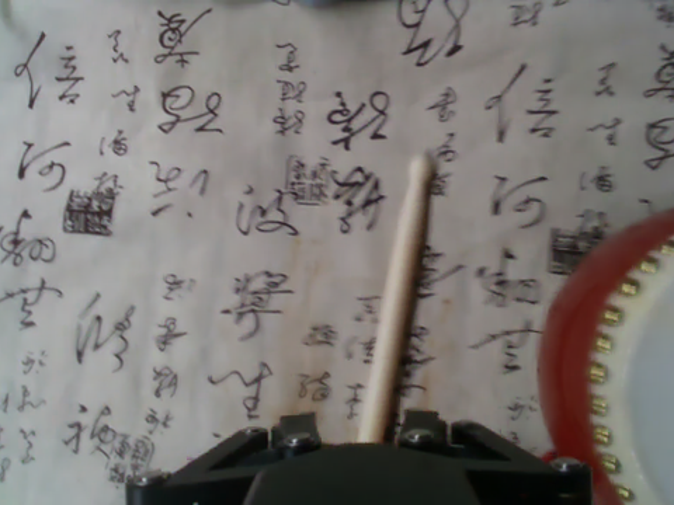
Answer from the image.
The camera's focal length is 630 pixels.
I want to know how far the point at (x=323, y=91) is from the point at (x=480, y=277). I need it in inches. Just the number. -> 6
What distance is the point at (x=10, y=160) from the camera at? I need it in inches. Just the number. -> 17
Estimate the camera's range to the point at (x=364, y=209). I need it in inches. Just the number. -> 16
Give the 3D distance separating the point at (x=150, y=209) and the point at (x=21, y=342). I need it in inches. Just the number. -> 5
